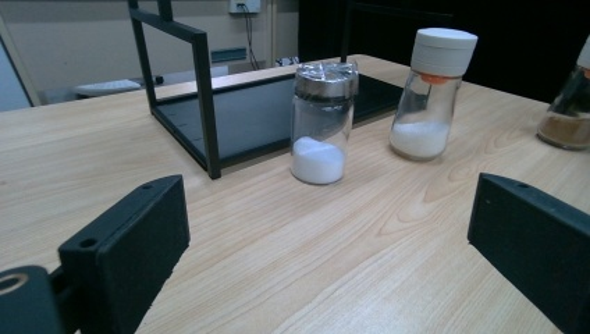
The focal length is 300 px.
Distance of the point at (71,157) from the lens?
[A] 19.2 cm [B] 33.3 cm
[B] 33.3 cm
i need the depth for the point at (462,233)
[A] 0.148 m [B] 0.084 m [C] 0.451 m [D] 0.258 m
[D] 0.258 m
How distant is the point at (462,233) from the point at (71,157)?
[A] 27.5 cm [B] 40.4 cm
[B] 40.4 cm
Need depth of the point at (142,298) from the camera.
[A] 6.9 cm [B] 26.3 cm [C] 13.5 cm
[A] 6.9 cm
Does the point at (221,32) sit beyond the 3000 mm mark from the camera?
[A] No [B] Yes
[A] No
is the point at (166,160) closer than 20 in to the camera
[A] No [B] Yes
[B] Yes
